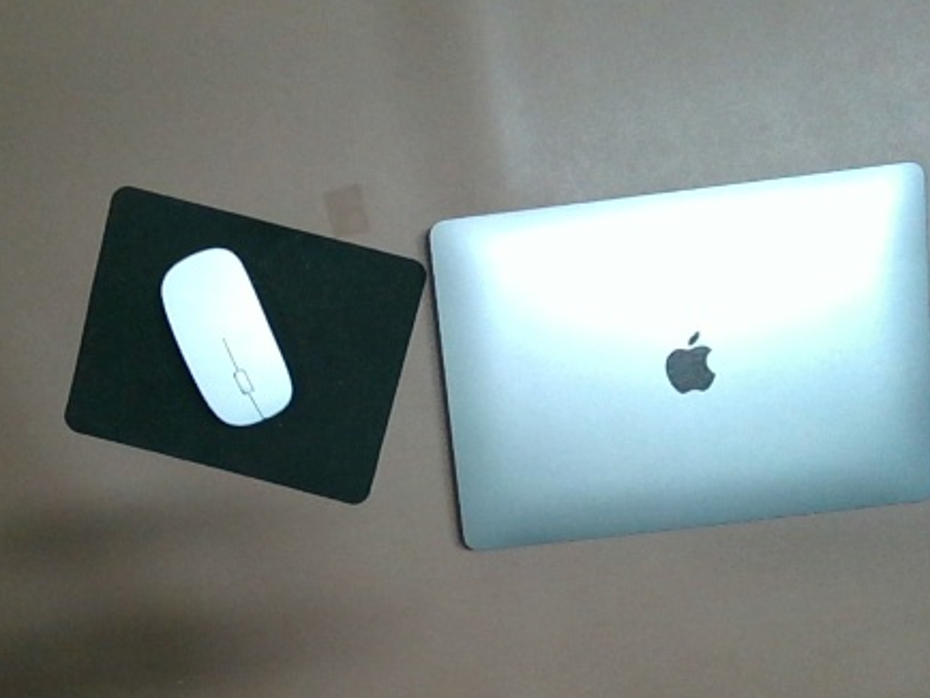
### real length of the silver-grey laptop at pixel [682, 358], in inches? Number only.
11.8

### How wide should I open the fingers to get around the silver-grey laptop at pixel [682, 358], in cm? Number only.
20.8

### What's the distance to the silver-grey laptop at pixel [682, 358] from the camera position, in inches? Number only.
20.3

